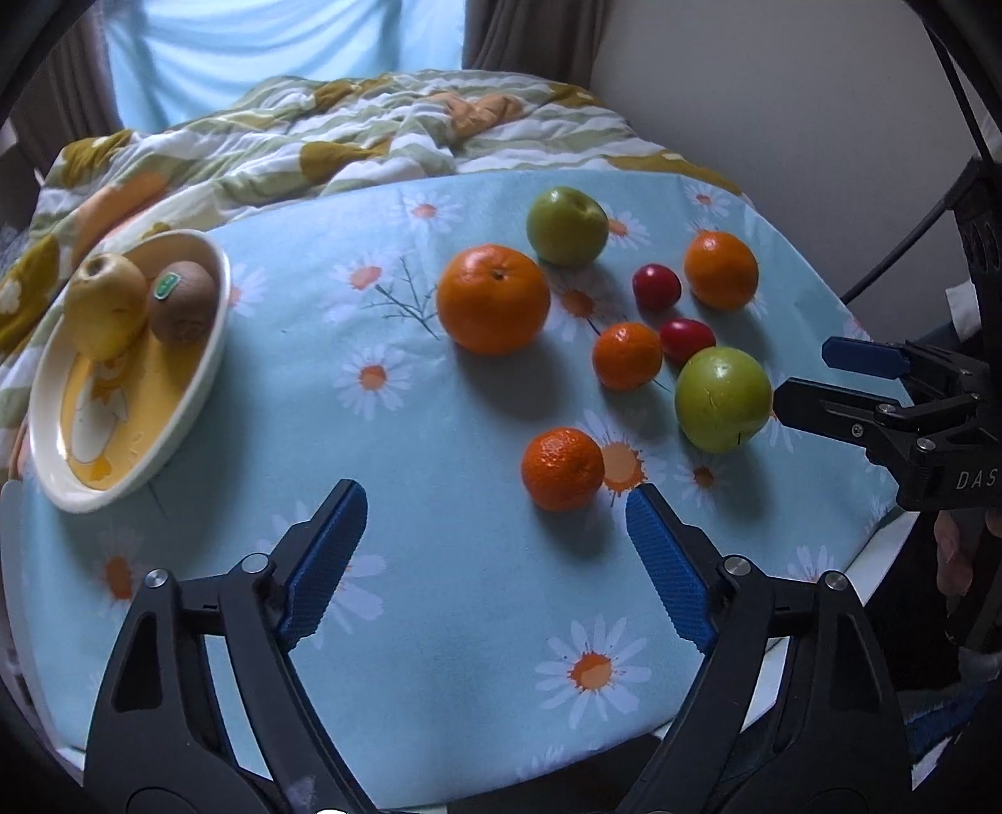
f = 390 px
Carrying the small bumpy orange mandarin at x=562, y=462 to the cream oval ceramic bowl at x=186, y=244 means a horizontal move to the left in the frame.
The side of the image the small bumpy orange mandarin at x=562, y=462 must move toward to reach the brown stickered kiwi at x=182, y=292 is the left.
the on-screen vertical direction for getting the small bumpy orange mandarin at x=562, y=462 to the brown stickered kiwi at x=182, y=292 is up
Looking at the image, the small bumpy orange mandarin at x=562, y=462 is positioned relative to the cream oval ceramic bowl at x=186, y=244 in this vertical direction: down.
